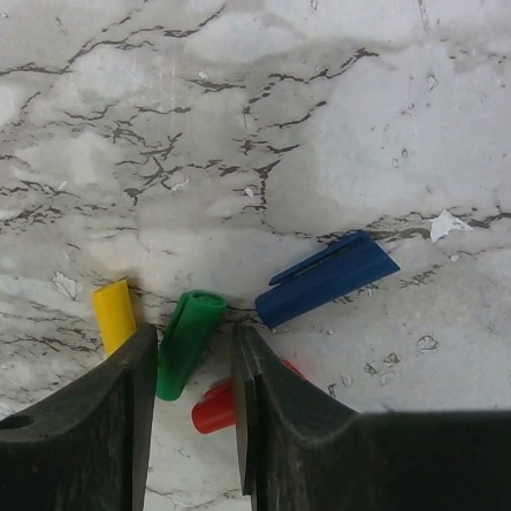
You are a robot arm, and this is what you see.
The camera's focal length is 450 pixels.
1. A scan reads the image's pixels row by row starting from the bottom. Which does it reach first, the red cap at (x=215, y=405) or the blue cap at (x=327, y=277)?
the red cap
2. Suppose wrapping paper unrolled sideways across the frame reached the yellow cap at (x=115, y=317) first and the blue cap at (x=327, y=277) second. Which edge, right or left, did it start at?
left
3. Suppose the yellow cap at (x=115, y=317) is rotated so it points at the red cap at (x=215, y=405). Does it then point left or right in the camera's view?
right
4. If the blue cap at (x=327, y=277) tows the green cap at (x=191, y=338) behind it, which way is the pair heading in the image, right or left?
right
